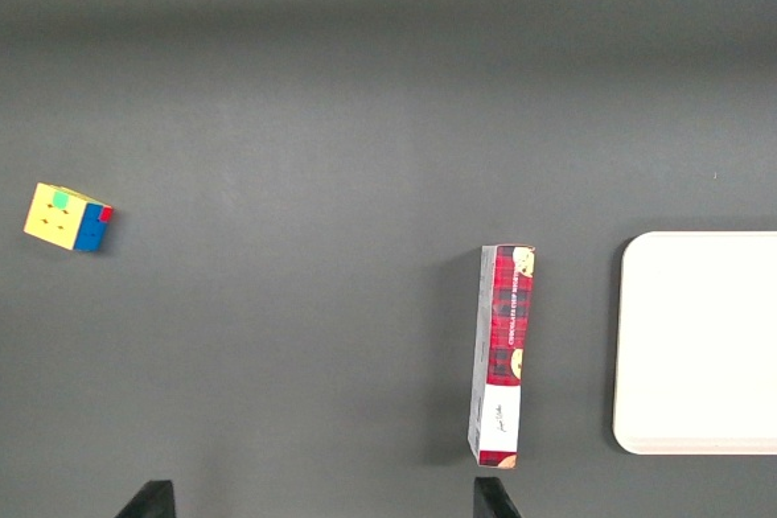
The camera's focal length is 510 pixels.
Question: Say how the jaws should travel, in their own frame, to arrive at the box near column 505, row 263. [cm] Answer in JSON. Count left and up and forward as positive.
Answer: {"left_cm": -16.4, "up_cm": 4.5, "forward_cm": 36.8}

